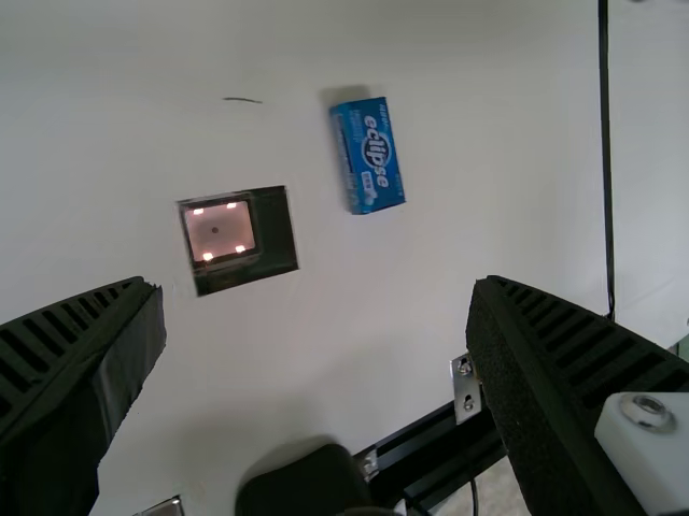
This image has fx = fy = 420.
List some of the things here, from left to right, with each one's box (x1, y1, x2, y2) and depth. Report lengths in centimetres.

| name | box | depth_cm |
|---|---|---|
| square black mirror | [178, 186, 298, 296] | 27.1 |
| blue eclipse mint box | [329, 98, 406, 214] | 28.4 |

